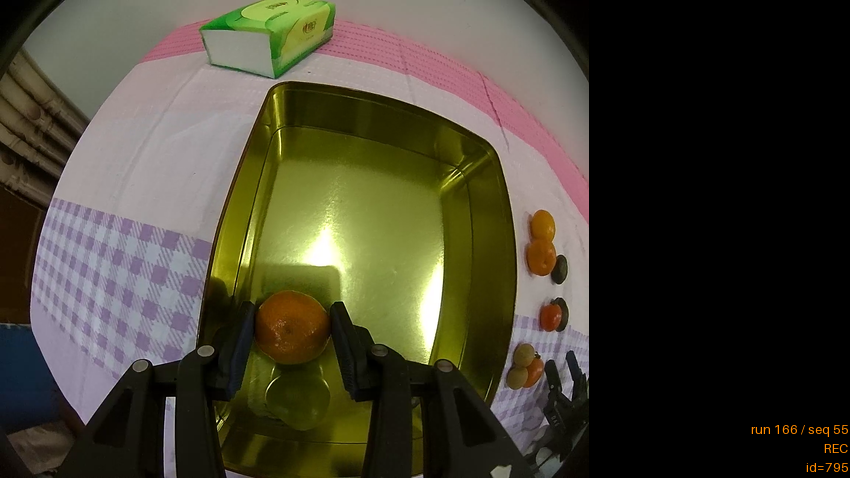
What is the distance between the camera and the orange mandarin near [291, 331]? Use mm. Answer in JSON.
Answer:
{"estimate_mm": 105}
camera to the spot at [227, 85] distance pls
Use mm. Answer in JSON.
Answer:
{"estimate_mm": 178}
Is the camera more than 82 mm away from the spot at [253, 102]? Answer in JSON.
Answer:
{"estimate": true}
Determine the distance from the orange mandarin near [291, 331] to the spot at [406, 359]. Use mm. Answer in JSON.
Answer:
{"estimate_mm": 88}
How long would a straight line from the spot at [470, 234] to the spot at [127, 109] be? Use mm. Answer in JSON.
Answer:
{"estimate_mm": 385}
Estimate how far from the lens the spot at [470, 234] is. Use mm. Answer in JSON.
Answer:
{"estimate_mm": 143}
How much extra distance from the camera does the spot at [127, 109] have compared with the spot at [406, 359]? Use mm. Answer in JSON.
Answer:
{"estimate_mm": 55}
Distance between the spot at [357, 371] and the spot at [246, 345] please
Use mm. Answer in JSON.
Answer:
{"estimate_mm": 49}
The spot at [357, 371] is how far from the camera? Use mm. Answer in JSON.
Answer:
{"estimate_mm": 70}
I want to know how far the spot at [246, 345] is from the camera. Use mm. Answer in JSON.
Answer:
{"estimate_mm": 93}
